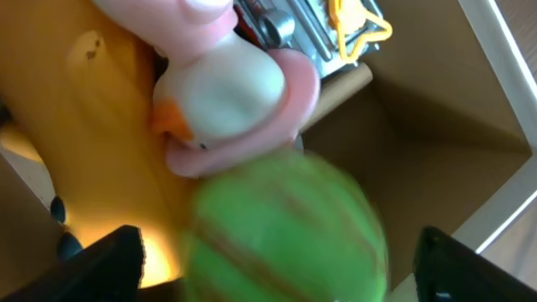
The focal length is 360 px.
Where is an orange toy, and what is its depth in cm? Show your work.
Position in the image: (63, 63)
Opposite edges: (29, 135), (147, 49)
Apparent size = sqrt((147 - 29)^2 + (135 - 49)^2) = 146 px
Physical size ≈ 5.0 cm
Depth = focal length * physical size / apparent size = 360 * 5.0 / 146 = 12.3 cm
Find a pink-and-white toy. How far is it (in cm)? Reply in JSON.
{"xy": [236, 91], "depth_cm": 12.3}
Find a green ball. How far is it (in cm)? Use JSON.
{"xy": [287, 257], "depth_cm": 10.8}
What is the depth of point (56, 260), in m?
0.152
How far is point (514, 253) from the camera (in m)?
0.258
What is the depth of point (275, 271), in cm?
10.7
